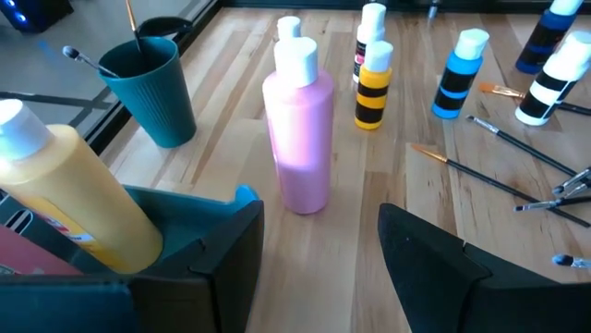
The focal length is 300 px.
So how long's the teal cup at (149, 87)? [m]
0.118m or so.
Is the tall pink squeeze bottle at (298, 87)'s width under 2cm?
no
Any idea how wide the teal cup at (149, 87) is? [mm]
Probably around 66mm.
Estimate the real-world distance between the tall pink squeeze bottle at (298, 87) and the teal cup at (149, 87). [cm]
17.8cm or so.
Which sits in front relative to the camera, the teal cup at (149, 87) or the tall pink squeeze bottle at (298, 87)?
The tall pink squeeze bottle is closer to the camera.
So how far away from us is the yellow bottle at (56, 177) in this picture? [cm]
I'd say 17.0cm.
